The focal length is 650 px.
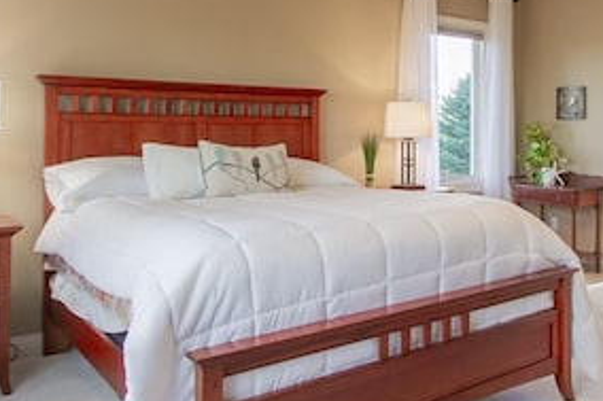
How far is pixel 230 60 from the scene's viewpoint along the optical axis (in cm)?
458

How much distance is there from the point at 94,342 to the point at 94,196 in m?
0.85

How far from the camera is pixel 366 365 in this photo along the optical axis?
2.33 m

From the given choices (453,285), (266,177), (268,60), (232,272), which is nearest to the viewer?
(232,272)

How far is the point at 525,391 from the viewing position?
9.91 feet

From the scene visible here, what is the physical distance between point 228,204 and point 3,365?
4.09 ft

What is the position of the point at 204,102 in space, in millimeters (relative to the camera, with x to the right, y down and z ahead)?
(-604, -655, 4451)

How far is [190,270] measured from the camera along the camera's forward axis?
7.11 feet

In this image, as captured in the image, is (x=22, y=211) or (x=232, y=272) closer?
(x=232, y=272)

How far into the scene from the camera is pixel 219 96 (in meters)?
4.47

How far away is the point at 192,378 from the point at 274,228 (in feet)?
1.83

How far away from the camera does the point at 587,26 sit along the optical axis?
5.25 meters

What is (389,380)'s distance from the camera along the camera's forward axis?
2.39m

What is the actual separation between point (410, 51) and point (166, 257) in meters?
3.47

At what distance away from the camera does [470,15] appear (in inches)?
219

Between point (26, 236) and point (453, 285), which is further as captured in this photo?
point (26, 236)

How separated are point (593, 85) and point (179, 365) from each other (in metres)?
4.52

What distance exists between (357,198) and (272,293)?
117 centimetres

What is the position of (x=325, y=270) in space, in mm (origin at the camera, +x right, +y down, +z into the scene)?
(97, 236, 2324)

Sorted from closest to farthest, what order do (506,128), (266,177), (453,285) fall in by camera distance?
(453,285) → (266,177) → (506,128)

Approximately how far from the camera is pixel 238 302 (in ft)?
7.17

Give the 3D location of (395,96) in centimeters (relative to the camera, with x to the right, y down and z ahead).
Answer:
(78, -86, 527)

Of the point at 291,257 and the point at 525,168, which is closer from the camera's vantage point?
the point at 291,257
